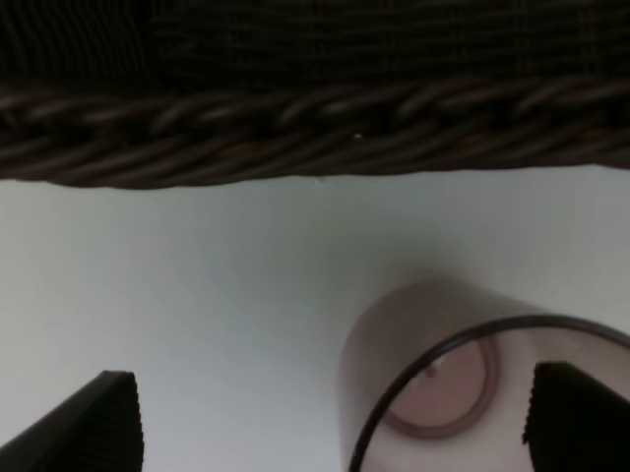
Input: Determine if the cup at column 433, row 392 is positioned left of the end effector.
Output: No.
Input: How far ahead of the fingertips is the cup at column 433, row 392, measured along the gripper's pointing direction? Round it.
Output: Roughly 0.07 meters.
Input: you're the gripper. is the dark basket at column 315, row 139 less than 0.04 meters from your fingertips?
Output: No.
